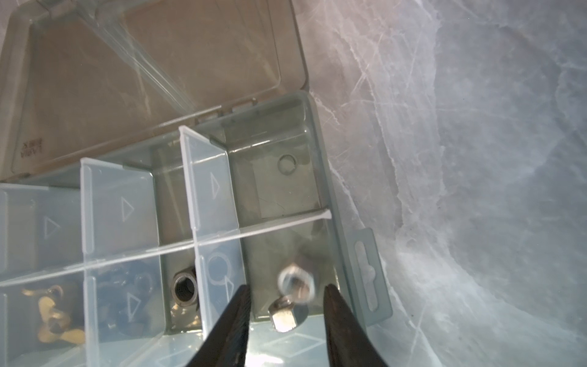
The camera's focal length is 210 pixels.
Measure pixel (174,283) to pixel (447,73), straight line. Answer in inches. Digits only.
9.6

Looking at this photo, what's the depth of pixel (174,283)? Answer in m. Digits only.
0.153

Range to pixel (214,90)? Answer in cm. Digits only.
18.2

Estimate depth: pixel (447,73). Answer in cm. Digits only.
14.7

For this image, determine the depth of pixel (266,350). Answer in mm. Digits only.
116

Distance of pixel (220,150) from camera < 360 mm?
yes

